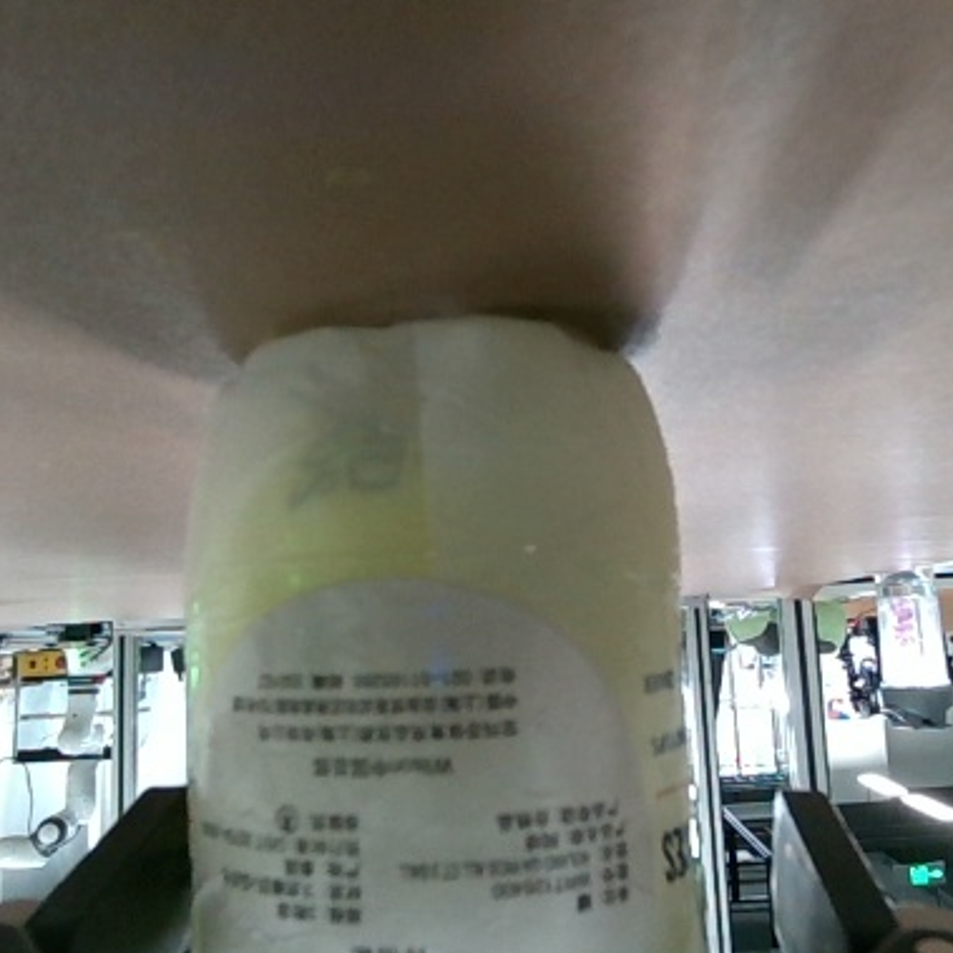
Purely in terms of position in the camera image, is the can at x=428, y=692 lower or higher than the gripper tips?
Higher.
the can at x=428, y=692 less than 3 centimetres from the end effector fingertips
Nope.
